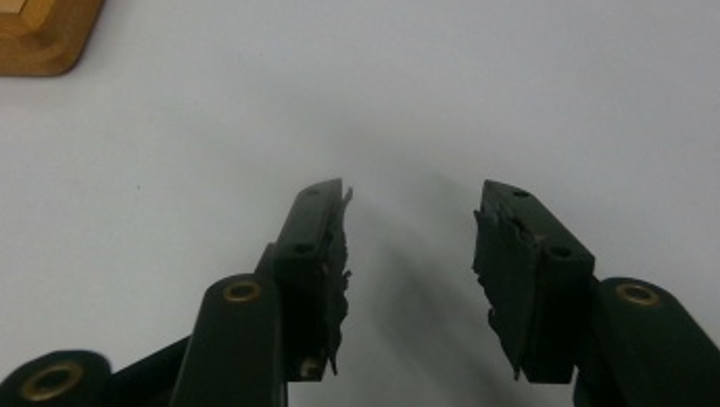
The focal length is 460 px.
Input: Which is at less depth: pixel column 537, row 284 or pixel column 190, row 226?
Output: Pixel column 537, row 284
Input: Depth to pixel column 199, row 178, please.
Output: 14.5 centimetres
Input: Checking: how far is pixel column 537, row 284 from pixel column 199, row 178?
Output: 11.0 centimetres
Input: How far does the camera sit from pixel column 426, row 328?
Output: 12.5 centimetres
